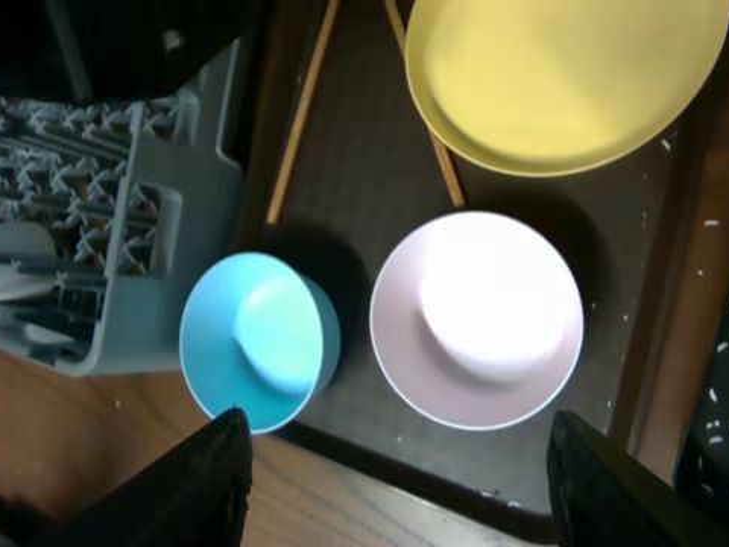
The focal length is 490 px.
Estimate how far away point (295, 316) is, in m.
0.368
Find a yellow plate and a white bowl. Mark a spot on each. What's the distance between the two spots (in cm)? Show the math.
Yellow plate: pixel (552, 81), depth ≈ 30.8 cm
White bowl: pixel (477, 310), depth ≈ 31.0 cm
Difference across the image ≈ 15.1 cm
Depth difference = 31.0 - 30.8 = 0.2 cm
Total distance = √(difference across the image² + depth difference²) = √(15.1² + 0.2²) = 15.1 cm
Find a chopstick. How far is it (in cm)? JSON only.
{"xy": [447, 166], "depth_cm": 33.2}
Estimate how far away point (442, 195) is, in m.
0.333
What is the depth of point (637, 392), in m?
0.279
